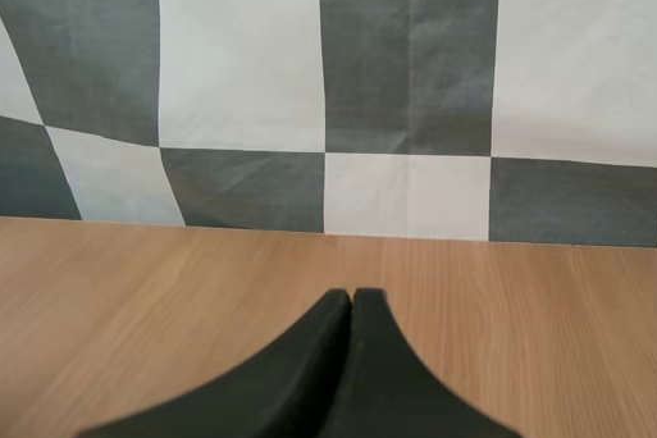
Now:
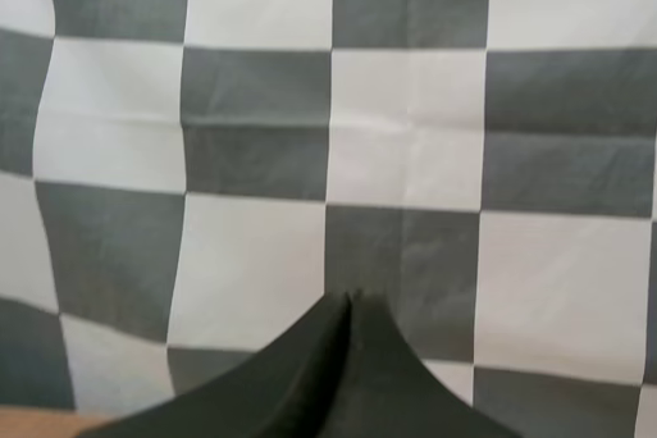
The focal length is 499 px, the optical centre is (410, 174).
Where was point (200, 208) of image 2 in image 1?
out of view
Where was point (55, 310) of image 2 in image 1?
[39, 121]
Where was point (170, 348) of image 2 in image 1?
[164, 152]
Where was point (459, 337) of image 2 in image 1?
[475, 127]
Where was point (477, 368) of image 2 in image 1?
[494, 159]
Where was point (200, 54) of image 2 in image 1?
out of view
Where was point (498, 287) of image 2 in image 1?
[520, 67]
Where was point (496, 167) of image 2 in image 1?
out of view
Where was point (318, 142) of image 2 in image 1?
out of view
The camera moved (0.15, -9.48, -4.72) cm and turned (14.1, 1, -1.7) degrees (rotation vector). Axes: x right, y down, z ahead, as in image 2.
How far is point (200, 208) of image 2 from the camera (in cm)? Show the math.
Match in image 1: out of view, so can't triangulate
Depth ≈ 52.6 cm
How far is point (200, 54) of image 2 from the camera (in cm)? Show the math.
Match in image 1: out of view, so can't triangulate
Depth ≈ 51.5 cm
